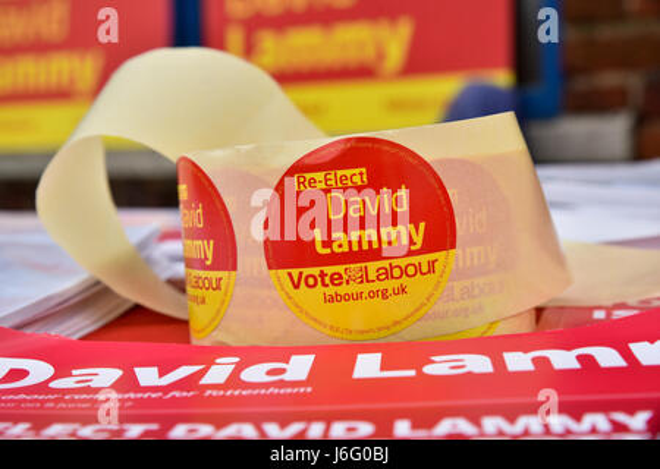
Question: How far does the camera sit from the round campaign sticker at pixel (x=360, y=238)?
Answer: Somewhere near 38.8 cm.

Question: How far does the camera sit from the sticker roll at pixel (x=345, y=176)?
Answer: Somewhere near 38.7 cm.

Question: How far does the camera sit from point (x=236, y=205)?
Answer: Somewhere near 40.1 cm.

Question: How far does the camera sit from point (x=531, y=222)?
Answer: Somewhere near 41.5 cm.

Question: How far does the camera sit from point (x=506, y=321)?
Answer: Somewhere near 40.6 cm.

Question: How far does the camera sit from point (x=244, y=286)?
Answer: Somewhere near 40.3 cm.

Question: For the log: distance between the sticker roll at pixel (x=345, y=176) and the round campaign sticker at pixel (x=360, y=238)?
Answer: Estimated: 2.3 cm.

